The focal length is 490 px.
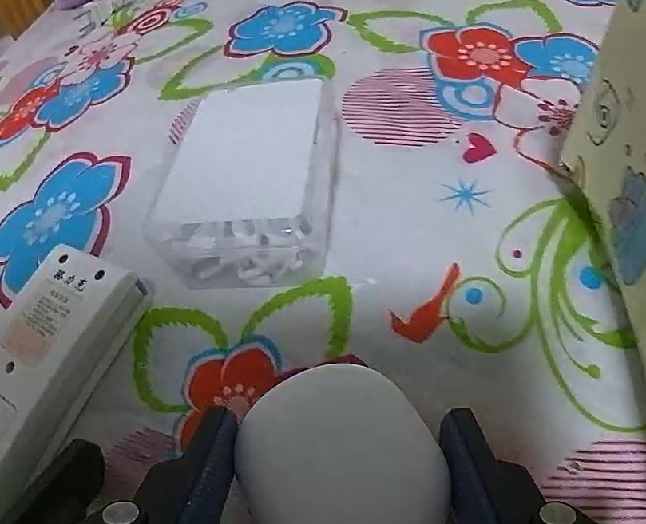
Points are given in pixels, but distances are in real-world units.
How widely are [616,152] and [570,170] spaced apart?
1.24 inches

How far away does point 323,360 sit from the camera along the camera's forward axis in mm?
144

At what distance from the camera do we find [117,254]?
185 millimetres

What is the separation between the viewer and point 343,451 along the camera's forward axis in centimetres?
10.3

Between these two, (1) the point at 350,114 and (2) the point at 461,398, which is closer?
(2) the point at 461,398

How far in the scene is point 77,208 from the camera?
0.210 m

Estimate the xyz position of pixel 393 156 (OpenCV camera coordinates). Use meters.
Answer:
(0.028, -0.042, 0.193)

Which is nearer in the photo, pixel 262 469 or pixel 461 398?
pixel 262 469

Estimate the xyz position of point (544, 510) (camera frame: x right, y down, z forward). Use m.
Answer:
(0.038, 0.043, 0.071)

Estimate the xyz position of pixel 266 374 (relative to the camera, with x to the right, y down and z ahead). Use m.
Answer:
(-0.017, 0.034, 0.144)

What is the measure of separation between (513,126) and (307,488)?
0.168m

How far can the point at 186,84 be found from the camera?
0.847 feet

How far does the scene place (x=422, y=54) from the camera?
0.238 m

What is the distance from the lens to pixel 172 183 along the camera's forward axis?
161mm

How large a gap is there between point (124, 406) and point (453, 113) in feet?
0.575

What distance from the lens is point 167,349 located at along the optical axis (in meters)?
0.156

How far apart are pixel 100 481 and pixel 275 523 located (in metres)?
0.062

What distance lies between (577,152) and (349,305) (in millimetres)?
93

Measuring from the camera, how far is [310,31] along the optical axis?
27.6 centimetres

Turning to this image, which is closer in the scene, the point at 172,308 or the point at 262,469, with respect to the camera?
the point at 262,469

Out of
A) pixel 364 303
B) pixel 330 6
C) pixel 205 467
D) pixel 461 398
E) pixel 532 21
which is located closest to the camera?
pixel 205 467

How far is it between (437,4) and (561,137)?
148 mm

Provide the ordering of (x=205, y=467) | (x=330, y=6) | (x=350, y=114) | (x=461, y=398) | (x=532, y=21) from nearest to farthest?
1. (x=205, y=467)
2. (x=461, y=398)
3. (x=350, y=114)
4. (x=532, y=21)
5. (x=330, y=6)
